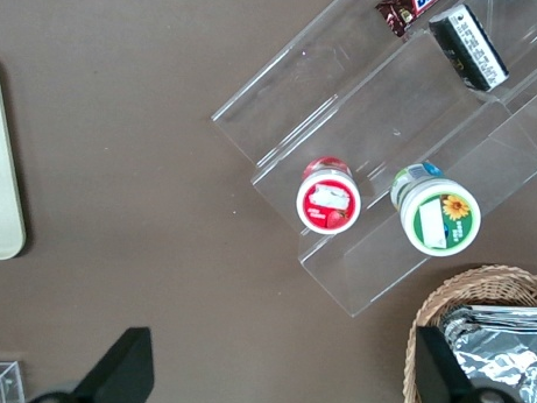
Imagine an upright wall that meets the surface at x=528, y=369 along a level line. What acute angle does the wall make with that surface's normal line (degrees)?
~6°
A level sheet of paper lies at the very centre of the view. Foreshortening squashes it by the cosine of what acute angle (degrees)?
~18°
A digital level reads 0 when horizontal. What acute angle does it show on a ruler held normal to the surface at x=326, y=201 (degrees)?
~88°
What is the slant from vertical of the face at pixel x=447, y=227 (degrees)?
~84°
